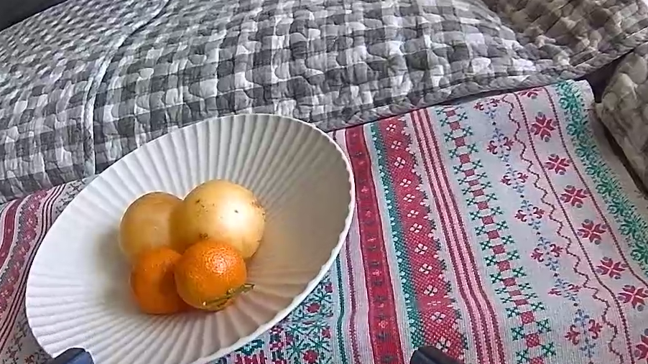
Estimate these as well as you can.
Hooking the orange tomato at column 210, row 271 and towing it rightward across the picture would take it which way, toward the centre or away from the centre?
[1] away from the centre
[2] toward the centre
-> 2
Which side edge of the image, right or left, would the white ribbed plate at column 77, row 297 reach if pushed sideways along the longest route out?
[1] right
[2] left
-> 1
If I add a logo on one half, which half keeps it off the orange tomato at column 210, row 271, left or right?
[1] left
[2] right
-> 2
